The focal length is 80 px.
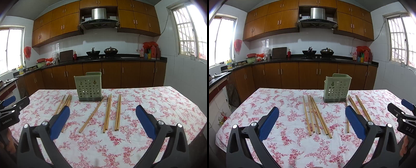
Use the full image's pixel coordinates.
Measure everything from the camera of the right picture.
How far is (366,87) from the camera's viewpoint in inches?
67.97

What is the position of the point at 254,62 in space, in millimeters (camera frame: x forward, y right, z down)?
(1577, -1443, -548)

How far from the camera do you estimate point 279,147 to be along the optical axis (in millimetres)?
168

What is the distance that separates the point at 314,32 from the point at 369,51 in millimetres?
1590

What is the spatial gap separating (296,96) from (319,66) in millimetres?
1163

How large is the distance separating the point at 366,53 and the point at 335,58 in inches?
34.34

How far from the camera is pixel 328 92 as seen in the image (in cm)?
39.9

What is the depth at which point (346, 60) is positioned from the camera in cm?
178.9

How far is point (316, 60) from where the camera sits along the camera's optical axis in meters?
1.476

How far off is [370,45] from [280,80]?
2.626 m

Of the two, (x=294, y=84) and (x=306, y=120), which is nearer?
(x=306, y=120)

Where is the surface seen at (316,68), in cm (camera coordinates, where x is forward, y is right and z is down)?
(153.7, 7.6, -30.6)

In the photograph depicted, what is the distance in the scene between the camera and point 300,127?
0.856ft

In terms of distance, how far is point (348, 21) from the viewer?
132.8 centimetres

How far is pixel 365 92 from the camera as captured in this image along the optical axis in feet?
1.770

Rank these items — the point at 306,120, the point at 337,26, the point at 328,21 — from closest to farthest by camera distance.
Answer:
the point at 306,120, the point at 328,21, the point at 337,26
